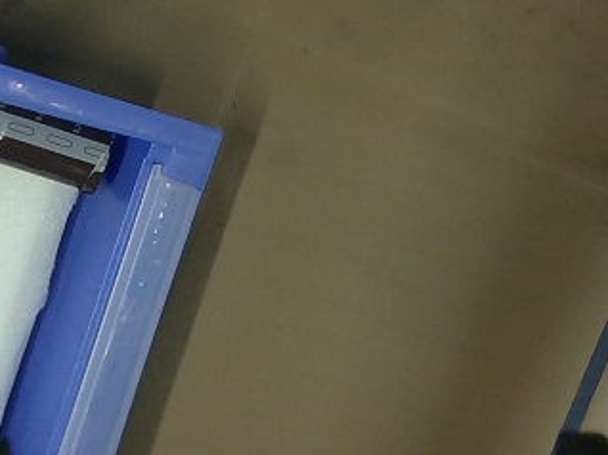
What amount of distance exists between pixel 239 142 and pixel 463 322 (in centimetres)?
15.0

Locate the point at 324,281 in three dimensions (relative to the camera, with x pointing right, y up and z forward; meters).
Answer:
(0.010, -0.027, 0.460)

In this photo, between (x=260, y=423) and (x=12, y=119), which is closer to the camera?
(x=12, y=119)

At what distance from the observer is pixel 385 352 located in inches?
18.60

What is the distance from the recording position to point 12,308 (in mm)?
391

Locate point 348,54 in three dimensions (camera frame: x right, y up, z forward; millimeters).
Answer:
(23, 86, 440)

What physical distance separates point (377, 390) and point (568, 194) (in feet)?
0.465

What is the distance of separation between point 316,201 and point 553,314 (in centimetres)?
13.9

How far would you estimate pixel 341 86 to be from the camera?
44.3cm

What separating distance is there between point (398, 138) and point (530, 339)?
128mm

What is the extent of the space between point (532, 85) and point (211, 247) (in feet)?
0.599

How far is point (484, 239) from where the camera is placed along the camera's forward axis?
18.47 inches

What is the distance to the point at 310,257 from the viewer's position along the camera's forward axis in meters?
0.457

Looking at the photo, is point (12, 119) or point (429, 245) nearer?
point (12, 119)

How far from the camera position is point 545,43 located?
454 millimetres

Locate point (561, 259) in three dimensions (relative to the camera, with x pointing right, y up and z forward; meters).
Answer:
(0.132, -0.015, 0.477)

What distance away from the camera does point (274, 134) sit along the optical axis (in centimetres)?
44.2

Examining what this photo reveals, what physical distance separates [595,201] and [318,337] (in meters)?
0.159

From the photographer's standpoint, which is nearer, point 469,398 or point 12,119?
point 12,119

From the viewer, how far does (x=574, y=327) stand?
1.591 feet

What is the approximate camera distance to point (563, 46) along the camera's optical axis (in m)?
0.456
